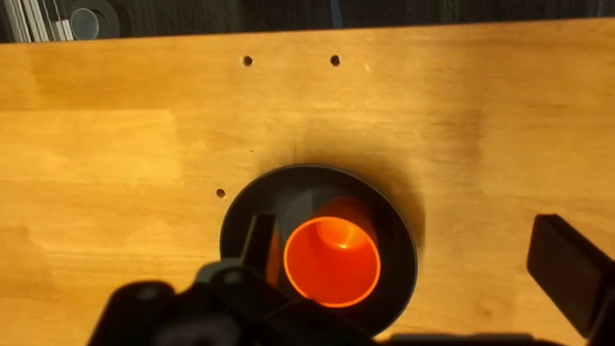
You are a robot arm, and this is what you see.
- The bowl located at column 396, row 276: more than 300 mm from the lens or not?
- yes
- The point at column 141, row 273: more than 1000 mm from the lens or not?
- no
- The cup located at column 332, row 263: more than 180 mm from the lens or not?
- yes
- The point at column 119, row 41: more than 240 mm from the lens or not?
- yes
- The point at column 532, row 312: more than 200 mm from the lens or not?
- yes
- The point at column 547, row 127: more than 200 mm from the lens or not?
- yes
